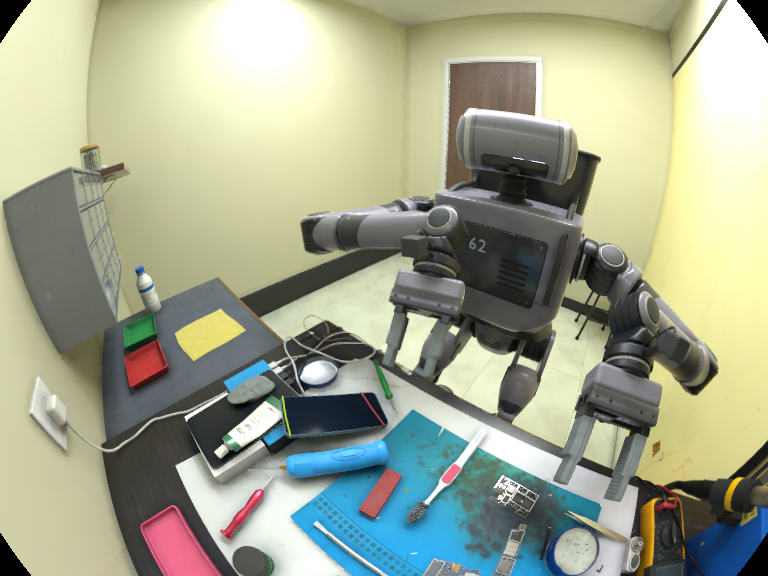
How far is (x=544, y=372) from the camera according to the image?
1418 mm

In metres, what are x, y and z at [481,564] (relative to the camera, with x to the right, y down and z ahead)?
(0.113, 0.320, 0.186)

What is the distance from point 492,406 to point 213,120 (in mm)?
2221

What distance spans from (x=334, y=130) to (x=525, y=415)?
89.66 inches

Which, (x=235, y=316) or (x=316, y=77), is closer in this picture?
(x=235, y=316)

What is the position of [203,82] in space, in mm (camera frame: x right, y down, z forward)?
(-1035, -1178, 1014)

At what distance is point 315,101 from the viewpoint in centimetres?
162.9

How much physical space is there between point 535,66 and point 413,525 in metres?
2.593

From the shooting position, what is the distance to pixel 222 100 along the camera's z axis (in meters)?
1.158

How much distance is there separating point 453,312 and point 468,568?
33.0 cm

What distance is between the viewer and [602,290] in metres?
0.452

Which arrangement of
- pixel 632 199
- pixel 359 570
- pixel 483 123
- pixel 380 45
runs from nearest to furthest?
pixel 359 570, pixel 483 123, pixel 632 199, pixel 380 45

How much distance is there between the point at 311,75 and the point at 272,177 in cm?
82.2

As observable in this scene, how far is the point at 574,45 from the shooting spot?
110.9cm

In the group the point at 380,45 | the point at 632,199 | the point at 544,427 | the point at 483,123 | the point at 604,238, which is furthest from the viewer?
the point at 380,45

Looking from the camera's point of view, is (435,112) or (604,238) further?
(435,112)

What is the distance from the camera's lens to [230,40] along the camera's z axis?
0.980 metres

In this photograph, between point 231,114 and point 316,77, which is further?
point 316,77

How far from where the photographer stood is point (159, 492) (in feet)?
0.729

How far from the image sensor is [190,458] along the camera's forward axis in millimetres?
289

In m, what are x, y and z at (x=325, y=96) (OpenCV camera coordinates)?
(-0.436, -1.427, 1.668)

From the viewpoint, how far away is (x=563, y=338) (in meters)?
1.684

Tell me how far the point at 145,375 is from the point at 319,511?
0.503 meters
